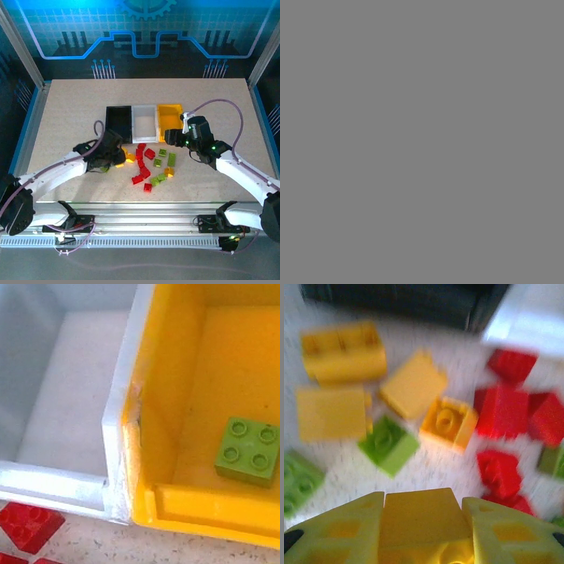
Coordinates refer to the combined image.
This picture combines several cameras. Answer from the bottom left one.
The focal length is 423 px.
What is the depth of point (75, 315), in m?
0.354
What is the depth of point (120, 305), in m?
0.334
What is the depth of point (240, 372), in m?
0.279
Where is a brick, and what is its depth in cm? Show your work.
Location: (249, 450)
Endpoints: (241, 479), (256, 421)
Apparent size = √((256 - 241)² + (479 - 421)²) = 60 px
True size ≈ 3.4 cm
Depth = focal length × true size / apparent size = 423 × 3.4 / 60 = 24.0 cm
